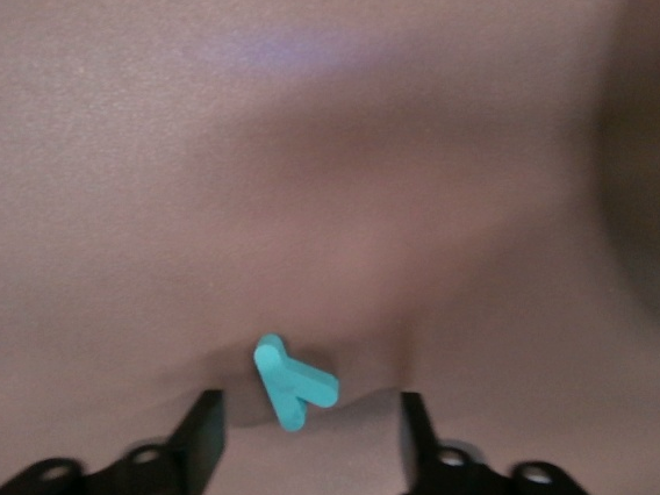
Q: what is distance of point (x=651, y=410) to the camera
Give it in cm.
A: 16.2cm
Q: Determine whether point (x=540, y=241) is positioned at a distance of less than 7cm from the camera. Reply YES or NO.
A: NO
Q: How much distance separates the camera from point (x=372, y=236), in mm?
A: 143mm
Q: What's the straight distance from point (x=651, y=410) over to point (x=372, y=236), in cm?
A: 12.6cm
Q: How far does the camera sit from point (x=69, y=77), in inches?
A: 5.1in
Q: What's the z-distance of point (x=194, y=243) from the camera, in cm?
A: 14.4cm
